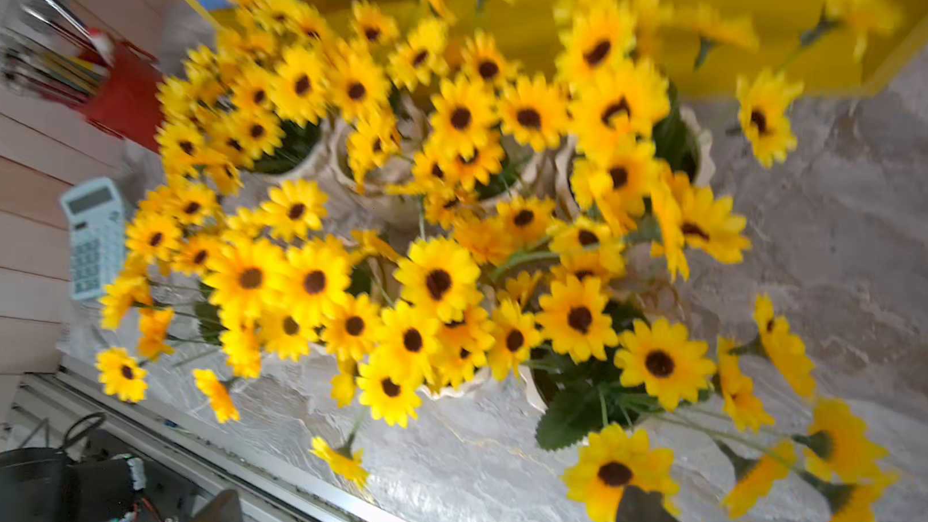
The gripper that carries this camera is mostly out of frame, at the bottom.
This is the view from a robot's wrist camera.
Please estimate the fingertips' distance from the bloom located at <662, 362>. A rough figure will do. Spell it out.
twelve centimetres

